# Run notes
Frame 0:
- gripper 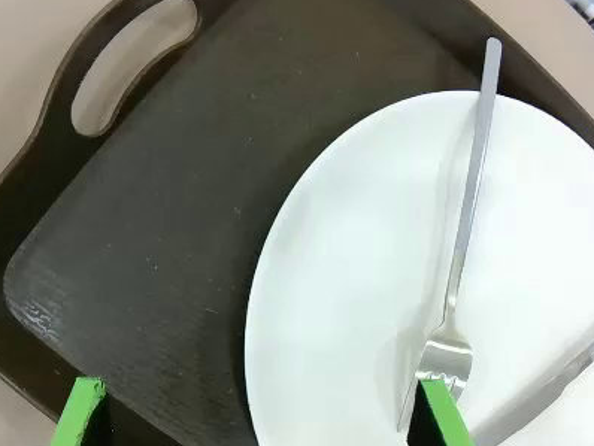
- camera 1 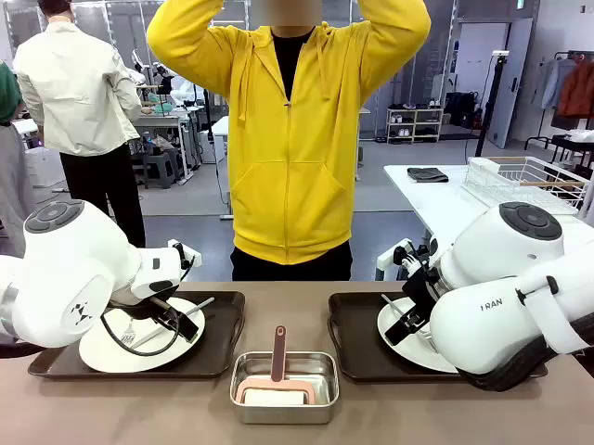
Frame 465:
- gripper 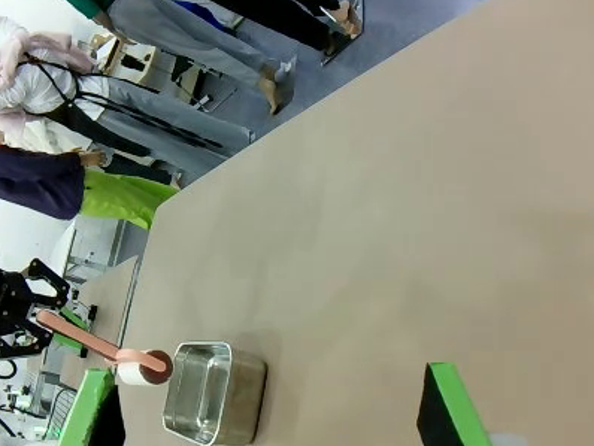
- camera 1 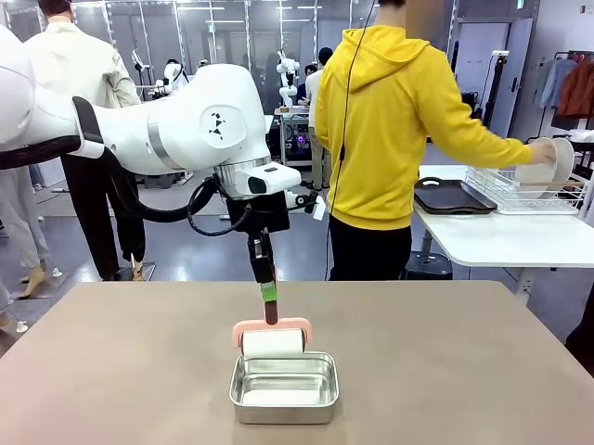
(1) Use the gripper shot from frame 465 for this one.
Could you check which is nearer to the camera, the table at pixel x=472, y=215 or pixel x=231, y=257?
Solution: table at pixel x=472, y=215
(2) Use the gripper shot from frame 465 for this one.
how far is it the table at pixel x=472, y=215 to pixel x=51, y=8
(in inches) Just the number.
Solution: 152.7
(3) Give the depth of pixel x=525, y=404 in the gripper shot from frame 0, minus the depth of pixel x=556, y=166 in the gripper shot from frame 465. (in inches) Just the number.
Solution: -5.2
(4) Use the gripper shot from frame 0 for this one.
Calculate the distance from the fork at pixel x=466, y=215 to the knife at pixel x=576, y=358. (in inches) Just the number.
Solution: 4.1
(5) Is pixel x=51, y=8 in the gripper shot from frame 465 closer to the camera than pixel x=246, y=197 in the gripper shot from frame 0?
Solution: No.
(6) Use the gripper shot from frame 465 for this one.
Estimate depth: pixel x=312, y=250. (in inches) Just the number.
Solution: 25.2
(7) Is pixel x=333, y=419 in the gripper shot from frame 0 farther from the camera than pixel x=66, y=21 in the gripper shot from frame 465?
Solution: No.
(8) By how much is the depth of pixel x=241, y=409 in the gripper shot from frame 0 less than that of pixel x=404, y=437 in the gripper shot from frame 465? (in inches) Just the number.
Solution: 7.4
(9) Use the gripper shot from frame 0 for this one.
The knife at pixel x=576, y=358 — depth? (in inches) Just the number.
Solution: 10.3
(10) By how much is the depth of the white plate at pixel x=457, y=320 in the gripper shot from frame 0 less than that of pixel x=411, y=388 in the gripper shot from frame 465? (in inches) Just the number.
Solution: 7.2
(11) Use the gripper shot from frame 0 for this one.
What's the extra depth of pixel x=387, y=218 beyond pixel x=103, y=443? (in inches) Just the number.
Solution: 5.2
